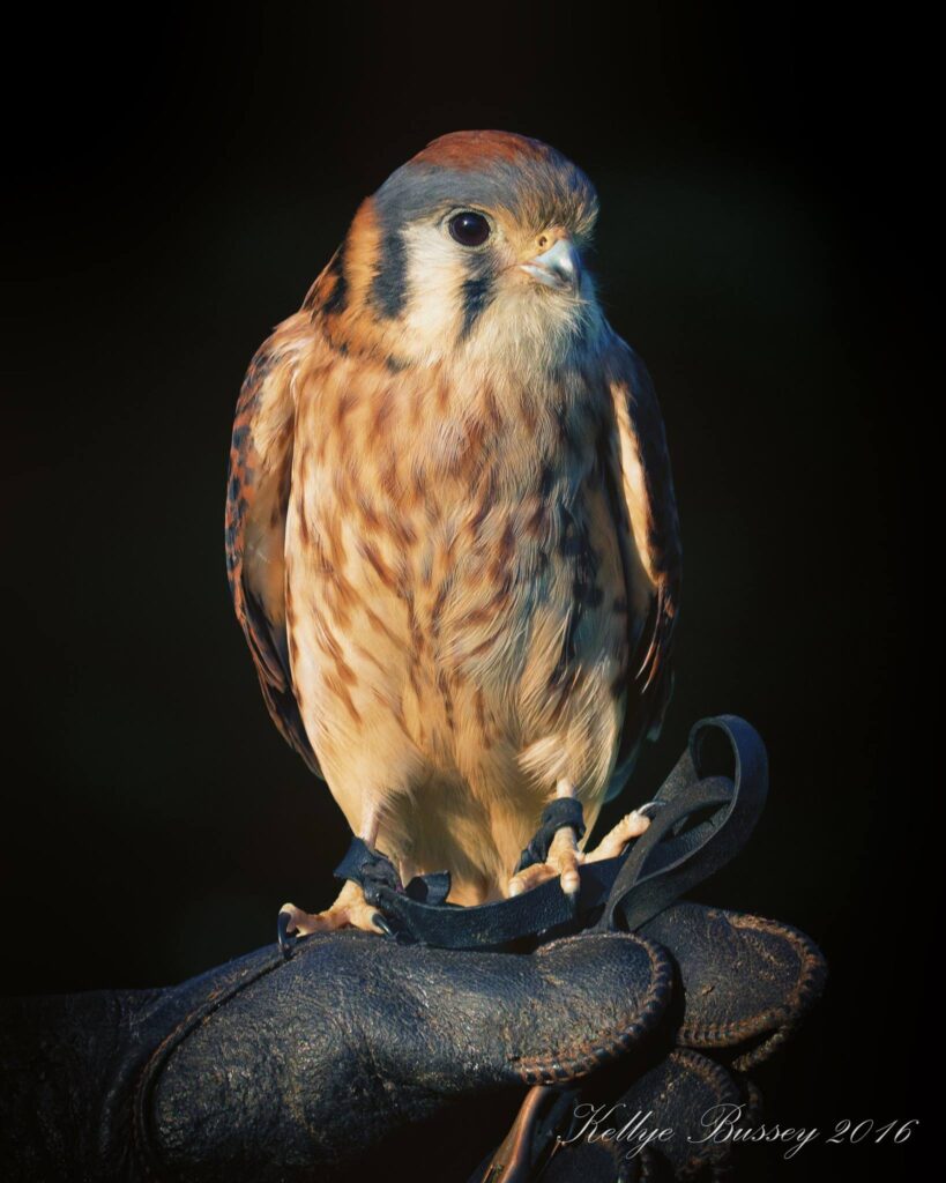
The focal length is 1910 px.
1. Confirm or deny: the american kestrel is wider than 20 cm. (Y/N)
N
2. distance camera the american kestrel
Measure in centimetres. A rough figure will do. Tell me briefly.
I'd estimate 39 cm.
